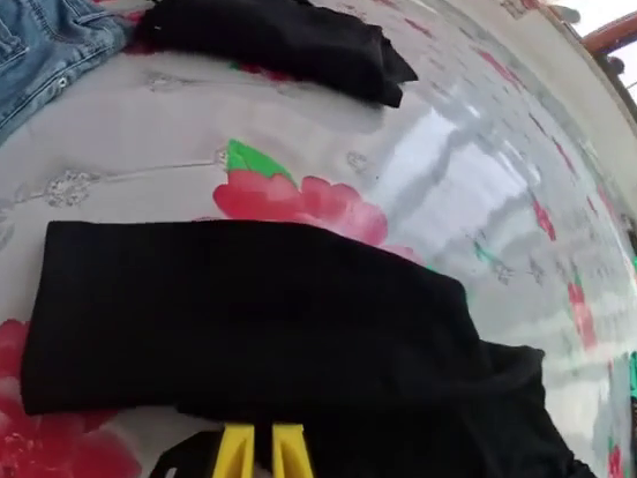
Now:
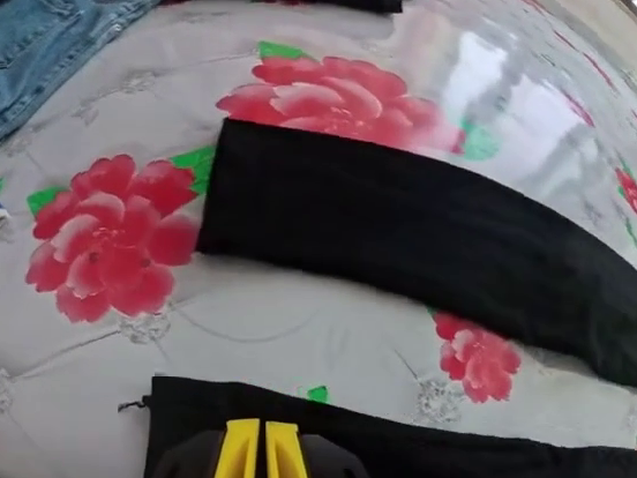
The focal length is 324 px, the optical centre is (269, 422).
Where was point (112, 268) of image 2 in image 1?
out of view
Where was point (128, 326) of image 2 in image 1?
out of view
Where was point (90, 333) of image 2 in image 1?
out of view
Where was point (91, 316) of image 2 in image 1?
out of view
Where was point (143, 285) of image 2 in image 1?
out of view
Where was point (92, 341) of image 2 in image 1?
out of view
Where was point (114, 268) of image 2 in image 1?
out of view
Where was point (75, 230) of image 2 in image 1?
out of view
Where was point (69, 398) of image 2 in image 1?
out of view
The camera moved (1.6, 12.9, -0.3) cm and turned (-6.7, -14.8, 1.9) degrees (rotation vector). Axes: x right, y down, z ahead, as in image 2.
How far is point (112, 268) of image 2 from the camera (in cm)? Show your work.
Match in image 1: out of view, so can't triangulate
Depth by eye ≈ 19.1 cm
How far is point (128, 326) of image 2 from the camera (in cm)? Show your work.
Match in image 1: out of view, so can't triangulate
Depth by eye ≈ 19.3 cm
